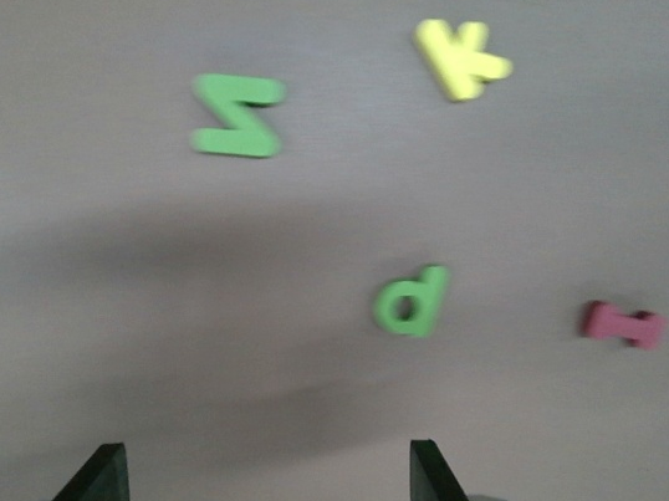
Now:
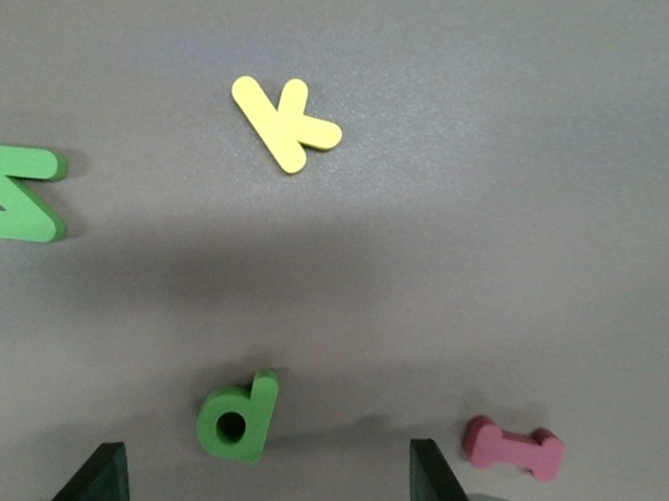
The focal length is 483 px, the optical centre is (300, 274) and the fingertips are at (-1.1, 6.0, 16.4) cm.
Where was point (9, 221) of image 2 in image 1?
[236, 139]
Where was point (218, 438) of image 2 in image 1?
[398, 316]
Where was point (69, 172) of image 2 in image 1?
[286, 98]
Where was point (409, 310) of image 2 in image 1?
[547, 215]
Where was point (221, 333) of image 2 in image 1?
[397, 234]
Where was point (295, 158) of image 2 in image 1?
[464, 88]
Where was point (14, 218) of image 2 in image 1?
[240, 136]
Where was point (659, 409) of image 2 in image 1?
out of view
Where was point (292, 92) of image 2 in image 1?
[467, 33]
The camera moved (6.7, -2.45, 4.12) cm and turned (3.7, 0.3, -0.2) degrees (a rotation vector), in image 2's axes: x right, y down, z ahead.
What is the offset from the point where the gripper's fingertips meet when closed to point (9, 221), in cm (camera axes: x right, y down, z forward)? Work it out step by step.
Match in image 1: (236, 139)
Lens distortion: small
Corrected for the turn = (236, 139) rotated by (-3.7, -0.3, 0.2) degrees = (235, 172)
Parallax in x = 235 - 9 = 226 px
Pixels from centre = 235 - 300 = -65 px
Depth = (focal length * move right - pixels from centre * move ahead) / parallax = (483 * 6.7 - (-65) * 4.12) / 226 = (3236.1 - (-267.8)) / 226 = 3503.9 / 226 = 15.5 cm
Right of the camera ~ -9.5 cm
Down from the camera ~ -1.7 cm
From the fingertips = (right, down, depth) - fingertips = (-9.5, -1.7, 15.5) - (-1.1, 6.0, 16.4) = (-8.4, -7.7, -0.9) cm
Would the fingertips close on that exact spot? no
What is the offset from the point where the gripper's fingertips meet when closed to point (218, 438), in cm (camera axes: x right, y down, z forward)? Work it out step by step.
Match in image 1: (398, 316)
Lens distortion: small
Corrected for the turn = (398, 316) rotated by (-3.7, -0.3, 0.2) degrees = (396, 348)
Parallax in x = 396 - 218 = 178 px
Pixels from centre = 396 - 300 = 96 px
Depth = (focal length * move right - pixels from centre * move ahead) / parallax = (483 * 6.7 - 96 * 4.12) / 178 = (3236.1 - 395.52) / 178 = 2840.58 / 178 = 16.0 cm
Right of the camera = (x - centre x) * depth / focal length = (218 - 300) * 16.0 / 483 = -2.7 cm
Down from the camera = (y - centre y) * depth / focal length = (438 - 274) * 16.0 / 483 = 5.4 cm
From the fingertips = (right, down, depth) - fingertips = (-2.7, 5.4, 16.0) - (-1.1, 6.0, 16.4) = (-1.6, -0.6, -0.4) cm
Would the fingertips close on that exact spot? yes
